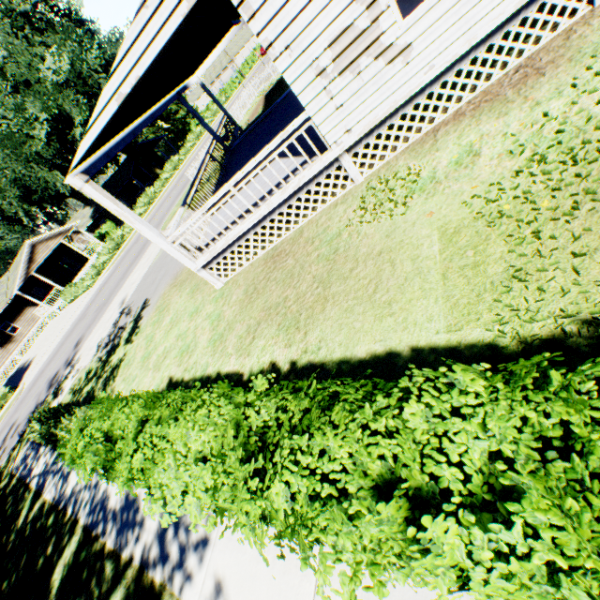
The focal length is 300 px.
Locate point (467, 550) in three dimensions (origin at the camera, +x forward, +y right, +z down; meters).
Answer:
(1.38, 0.77, 1.16)

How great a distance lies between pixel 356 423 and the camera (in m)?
2.12

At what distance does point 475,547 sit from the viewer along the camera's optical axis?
4.23 ft

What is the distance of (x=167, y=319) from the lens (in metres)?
10.7

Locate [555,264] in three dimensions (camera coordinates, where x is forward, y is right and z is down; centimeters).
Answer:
(343, 292, -40)

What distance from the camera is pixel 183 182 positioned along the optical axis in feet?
97.6

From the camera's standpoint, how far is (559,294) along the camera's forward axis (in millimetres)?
3236

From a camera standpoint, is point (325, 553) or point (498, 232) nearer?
point (325, 553)

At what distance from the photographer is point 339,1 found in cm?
511

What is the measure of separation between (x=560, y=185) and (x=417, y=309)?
95.0 inches

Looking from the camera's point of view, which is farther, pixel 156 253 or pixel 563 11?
pixel 156 253

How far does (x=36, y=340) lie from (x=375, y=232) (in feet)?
146

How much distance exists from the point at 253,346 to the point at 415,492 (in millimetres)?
5050

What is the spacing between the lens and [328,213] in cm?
748

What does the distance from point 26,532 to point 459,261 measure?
41.1 feet

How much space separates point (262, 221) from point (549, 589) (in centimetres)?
778

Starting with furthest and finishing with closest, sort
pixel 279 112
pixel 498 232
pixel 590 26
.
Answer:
pixel 279 112, pixel 590 26, pixel 498 232

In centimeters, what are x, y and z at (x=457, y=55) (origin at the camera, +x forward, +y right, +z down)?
(564, 295, -460)

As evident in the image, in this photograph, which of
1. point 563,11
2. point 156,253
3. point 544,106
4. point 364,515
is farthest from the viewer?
point 156,253

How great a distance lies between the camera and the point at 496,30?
559cm

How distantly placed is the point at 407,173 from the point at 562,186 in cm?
282

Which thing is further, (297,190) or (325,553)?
(297,190)

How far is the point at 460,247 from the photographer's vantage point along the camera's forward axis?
4.39 m
